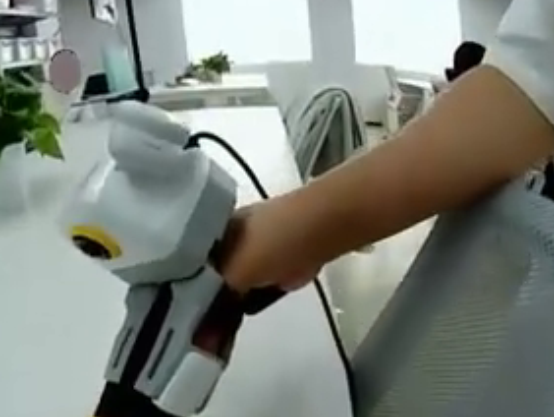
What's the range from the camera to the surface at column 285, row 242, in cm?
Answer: 23
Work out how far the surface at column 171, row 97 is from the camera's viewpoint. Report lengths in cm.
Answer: 367
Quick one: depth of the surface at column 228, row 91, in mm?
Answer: 3726
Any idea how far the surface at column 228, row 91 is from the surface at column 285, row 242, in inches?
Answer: 145
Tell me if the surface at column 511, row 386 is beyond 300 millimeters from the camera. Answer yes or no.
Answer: no
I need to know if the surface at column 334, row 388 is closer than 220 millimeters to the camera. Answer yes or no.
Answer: no
